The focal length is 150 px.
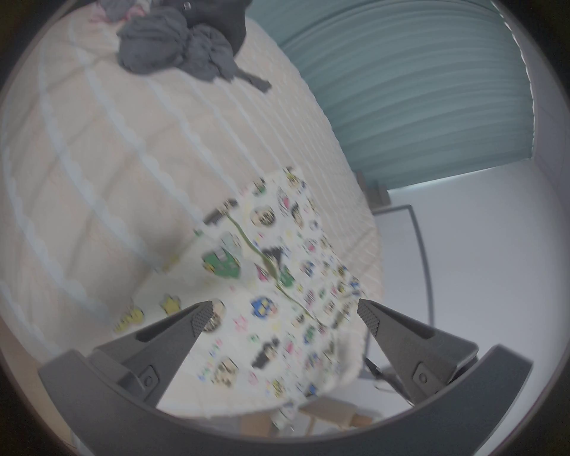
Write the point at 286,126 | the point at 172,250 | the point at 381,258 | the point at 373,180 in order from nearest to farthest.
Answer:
the point at 172,250, the point at 286,126, the point at 381,258, the point at 373,180

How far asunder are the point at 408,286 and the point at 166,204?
1.322 m

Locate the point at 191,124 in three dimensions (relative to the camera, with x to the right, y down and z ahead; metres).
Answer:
(-0.141, -0.157, 0.184)

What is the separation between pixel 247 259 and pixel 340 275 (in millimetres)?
383

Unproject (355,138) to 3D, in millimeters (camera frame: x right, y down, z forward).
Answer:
(666, -841, 1240)

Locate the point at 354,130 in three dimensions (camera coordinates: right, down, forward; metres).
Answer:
(0.642, -0.887, 1.183)

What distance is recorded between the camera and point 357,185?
1.202 m

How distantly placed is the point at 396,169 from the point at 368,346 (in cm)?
164.5

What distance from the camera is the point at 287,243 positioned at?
1.032 ft

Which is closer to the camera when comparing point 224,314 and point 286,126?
point 224,314

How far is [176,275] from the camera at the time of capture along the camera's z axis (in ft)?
0.482

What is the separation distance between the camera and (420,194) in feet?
4.130

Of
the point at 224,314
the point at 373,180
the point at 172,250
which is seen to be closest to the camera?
the point at 172,250

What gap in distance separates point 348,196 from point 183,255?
89.2 cm

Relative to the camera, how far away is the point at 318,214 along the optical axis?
467 mm

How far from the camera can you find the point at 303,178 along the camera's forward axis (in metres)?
0.419

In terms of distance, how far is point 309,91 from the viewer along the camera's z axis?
77.9 cm

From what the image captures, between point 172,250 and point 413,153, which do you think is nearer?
point 172,250

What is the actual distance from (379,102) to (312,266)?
4.719 feet

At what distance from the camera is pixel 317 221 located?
1.424 feet

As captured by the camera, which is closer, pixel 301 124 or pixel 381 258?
pixel 301 124

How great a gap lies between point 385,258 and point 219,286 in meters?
1.304

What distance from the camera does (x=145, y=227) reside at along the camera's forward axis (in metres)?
0.130
